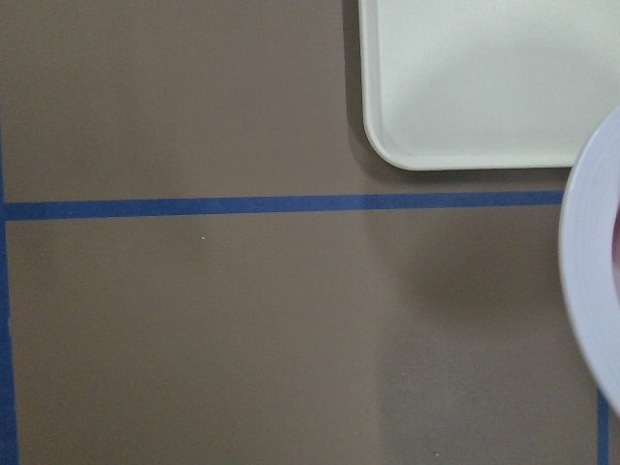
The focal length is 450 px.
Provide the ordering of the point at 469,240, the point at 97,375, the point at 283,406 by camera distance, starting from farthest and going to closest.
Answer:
the point at 469,240 > the point at 283,406 > the point at 97,375

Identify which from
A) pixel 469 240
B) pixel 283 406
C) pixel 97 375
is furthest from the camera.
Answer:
pixel 469 240

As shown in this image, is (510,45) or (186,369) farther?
(510,45)

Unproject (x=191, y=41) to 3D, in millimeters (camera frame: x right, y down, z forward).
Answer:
(-72, -118, 274)

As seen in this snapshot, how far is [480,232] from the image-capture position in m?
0.311

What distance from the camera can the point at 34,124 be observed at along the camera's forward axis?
10.07 inches

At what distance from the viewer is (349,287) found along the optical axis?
292 mm

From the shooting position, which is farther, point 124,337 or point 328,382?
point 328,382

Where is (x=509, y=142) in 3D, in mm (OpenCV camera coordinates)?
(138, -64, 312)

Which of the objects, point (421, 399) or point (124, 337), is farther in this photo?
point (421, 399)

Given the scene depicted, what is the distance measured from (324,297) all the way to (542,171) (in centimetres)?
18.1

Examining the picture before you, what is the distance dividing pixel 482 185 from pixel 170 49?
0.725 feet

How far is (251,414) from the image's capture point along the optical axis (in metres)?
0.278

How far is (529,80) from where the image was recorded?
317 millimetres

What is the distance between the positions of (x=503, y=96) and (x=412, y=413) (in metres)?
0.225

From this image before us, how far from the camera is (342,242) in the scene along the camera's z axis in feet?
0.955

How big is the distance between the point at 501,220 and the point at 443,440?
155mm

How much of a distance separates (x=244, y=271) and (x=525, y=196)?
20.3 centimetres

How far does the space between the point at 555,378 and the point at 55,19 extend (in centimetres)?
39.8

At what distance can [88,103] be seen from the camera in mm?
262

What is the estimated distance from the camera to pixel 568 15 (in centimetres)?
32.6

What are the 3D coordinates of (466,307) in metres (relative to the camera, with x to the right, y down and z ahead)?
(0.106, 0.049, 0.307)

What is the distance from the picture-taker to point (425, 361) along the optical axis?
0.301 metres
